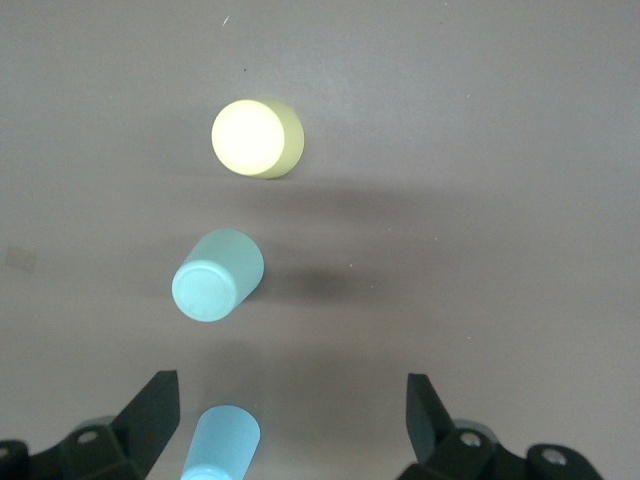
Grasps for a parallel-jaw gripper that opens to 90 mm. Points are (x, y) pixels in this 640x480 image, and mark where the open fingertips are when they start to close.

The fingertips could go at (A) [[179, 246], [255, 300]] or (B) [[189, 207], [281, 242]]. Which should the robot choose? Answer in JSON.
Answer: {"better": "A", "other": "misses"}

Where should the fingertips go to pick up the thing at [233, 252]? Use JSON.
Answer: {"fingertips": [[179, 247], [252, 303]]}

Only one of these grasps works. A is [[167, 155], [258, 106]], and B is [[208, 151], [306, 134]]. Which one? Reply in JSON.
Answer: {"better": "B", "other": "finger_hits_object"}

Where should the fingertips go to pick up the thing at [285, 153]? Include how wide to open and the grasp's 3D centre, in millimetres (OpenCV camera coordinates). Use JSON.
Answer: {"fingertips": [[257, 90], [261, 185]], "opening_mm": 77, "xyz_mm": [-53, -85, 323]}

